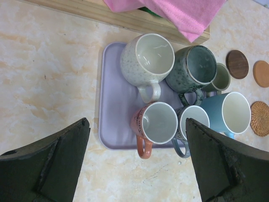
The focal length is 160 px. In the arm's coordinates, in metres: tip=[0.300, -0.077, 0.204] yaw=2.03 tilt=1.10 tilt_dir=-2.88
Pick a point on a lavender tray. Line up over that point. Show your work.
Lavender tray: pixel (111, 105)
Spot straight below the gripper: (104, 127)
Gap right in the picture ≈ 0.013 m
Gap up in the picture ≈ 0.045 m
Picture right, in the arm's axes = (cos(yaw), sin(yaw)) = (cos(2.03), sin(2.03)) = (-0.443, 0.896)
Picture up, in the arm's axes = (-sin(yaw), cos(yaw)) = (-0.896, -0.443)
Move = gap right · picture right + gap up · picture up = 0.013 · (-0.443, 0.896) + 0.045 · (-0.896, -0.443) = (-0.046, -0.008) m
Goal = tip + move = (0.300, -0.077) + (-0.046, -0.008) = (0.254, -0.085) m
Length of the move = √((-0.046)² + (-0.008)²) = 0.047 m
Lined up already (within 0.02 m)? 0.047 ≥ 0.02, so no
